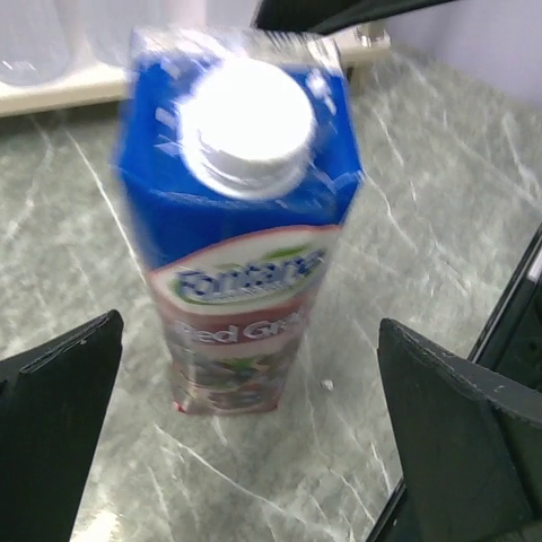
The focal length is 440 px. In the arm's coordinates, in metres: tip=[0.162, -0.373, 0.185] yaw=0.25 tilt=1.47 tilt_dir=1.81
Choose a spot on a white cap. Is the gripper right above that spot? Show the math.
White cap: at (247, 117)
Spot straight below the gripper: (228, 441)
Gap right in the image ≈ -0.007 m, after correcting for the viewing angle (in raw pixels, the point is right of the landing spot)
Gap up in the image ≈ 0.019 m
Image right, in the arm's axes = (cos(yaw), sin(yaw)) = (cos(0.25), sin(0.25)) = (0.969, 0.247)
Image up, in the arm's axes = (-sin(yaw), cos(yaw)) = (-0.247, 0.969)
Move = gap right × image right + gap up × image up = -0.007 × (0.969, 0.247) + 0.019 × (-0.247, 0.969) = (-0.011, 0.017) m
Goal = tip + move = (0.162, -0.373) + (-0.011, 0.017) = (0.151, -0.356) m
Distance to move = √((-0.011)² + 0.017²) = 0.02025 m
Lined up (within 0.02 m)? 0.02025 ≥ 0.02, so no
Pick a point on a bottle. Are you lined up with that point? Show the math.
Bottle: at (22, 40)
Spot straight below the gripper: (228, 441)
Gap right in the image ≈ -0.173 m
Gap up in the image ≈ 0.255 m
Image right, in the arm's axes = (cos(yaw), sin(yaw)) = (cos(0.25), sin(0.25)) = (0.969, 0.247)
Image up, in the arm's axes = (-sin(yaw), cos(yaw)) = (-0.247, 0.969)
Move = gap right × image right + gap up × image up = -0.173 × (0.969, 0.247) + 0.255 × (-0.247, 0.969) = (-0.231, 0.204) m
Goal = tip + move = (0.162, -0.373) + (-0.231, 0.204) = (-0.069, -0.169) m
Distance to move = √((-0.231)² + 0.204²) = 0.308 m
Lined up (within 0.02 m)? 0.308 ≥ 0.02, so no
